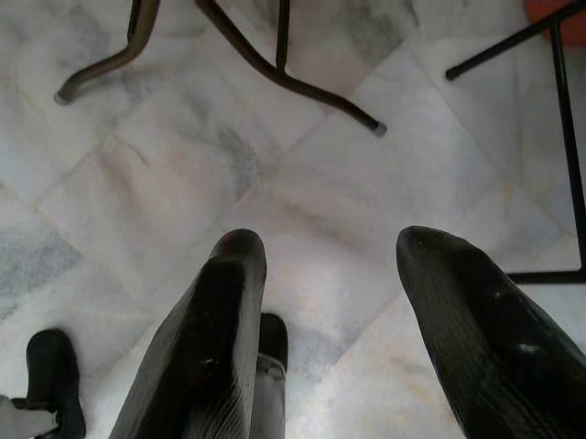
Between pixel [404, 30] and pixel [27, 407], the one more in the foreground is pixel [27, 407].
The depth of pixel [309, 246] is 672 millimetres.
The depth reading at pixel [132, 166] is 699 millimetres.
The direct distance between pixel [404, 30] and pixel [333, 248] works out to 507 millimetres.
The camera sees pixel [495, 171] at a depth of 727 millimetres.
